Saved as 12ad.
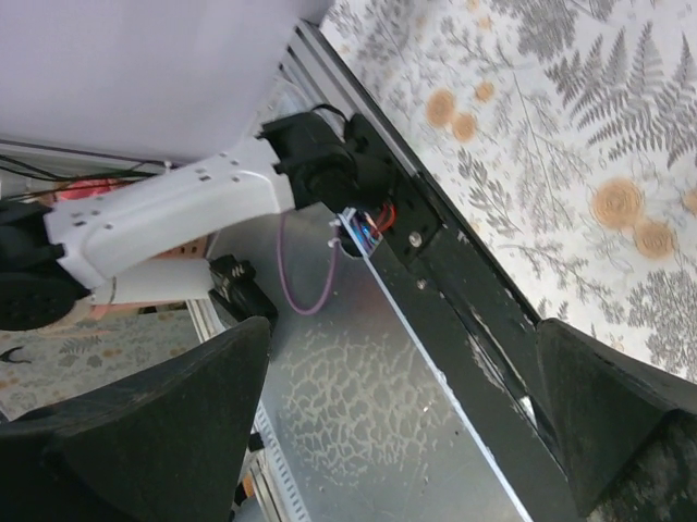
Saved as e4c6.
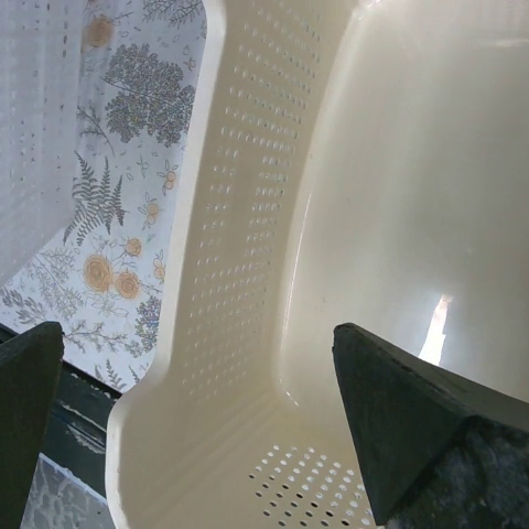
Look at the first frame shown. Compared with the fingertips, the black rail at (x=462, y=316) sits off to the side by 5.9 cm to the right.
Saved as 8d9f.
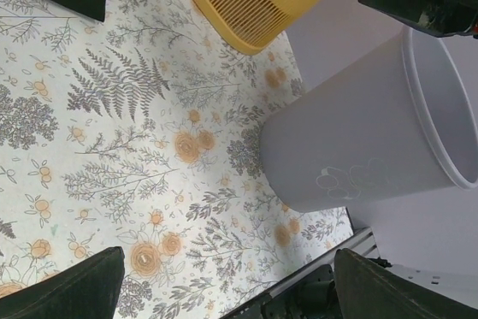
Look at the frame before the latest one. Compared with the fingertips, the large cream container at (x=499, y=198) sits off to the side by 19.7 cm to the right.
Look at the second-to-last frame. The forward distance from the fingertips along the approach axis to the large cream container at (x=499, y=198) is 15.2 cm.
